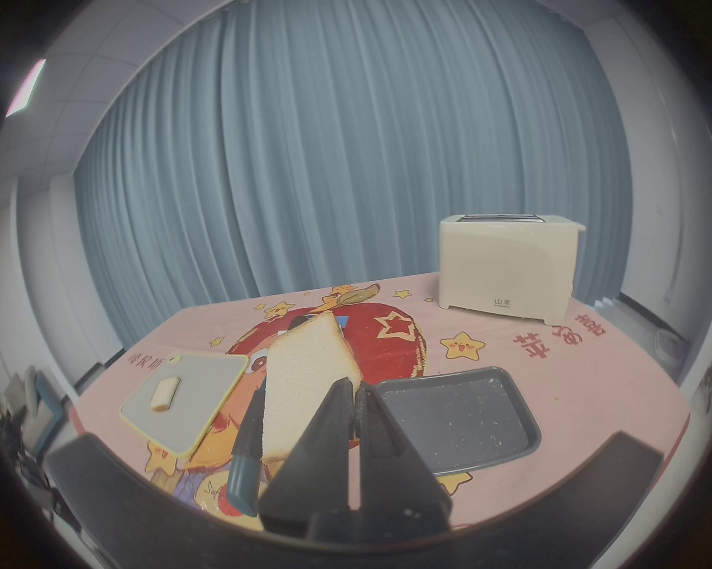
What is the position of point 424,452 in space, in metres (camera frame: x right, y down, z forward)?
(0.060, 0.147, 0.129)

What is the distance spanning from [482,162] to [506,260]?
2.919 ft

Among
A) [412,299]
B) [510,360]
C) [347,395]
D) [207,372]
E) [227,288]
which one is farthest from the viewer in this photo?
[227,288]

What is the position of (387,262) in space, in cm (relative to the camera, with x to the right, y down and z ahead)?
(16.8, -11.7, 99.7)

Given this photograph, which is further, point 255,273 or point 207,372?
point 255,273

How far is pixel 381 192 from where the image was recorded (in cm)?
86.8

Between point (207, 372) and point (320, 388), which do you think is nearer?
point (320, 388)

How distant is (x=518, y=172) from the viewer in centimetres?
74.8

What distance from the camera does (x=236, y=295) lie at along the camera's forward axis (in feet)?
3.739

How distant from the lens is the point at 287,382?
95 millimetres

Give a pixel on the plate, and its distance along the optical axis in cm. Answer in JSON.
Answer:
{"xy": [474, 423], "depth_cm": 14.2}

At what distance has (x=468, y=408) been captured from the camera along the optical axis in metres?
0.159

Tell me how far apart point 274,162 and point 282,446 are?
112.4 cm

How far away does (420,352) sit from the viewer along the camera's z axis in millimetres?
255

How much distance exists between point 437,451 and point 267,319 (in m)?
0.416

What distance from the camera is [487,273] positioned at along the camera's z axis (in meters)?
0.263

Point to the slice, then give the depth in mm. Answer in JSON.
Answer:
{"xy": [301, 382], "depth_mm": 93}

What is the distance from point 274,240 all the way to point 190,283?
2.721 ft

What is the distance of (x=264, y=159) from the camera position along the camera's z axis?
0.824m
